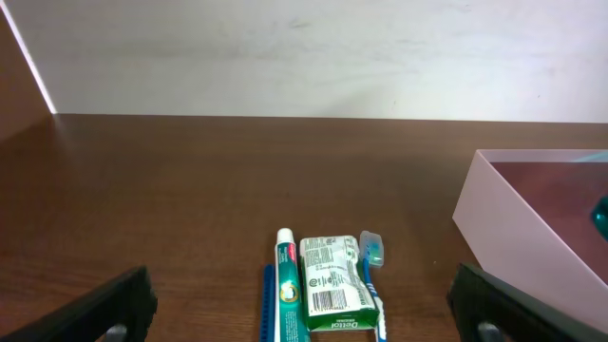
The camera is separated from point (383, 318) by 24.7 cm.
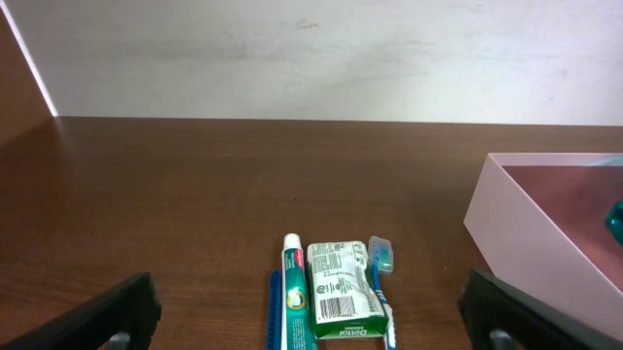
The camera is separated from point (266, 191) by 42.3 cm.
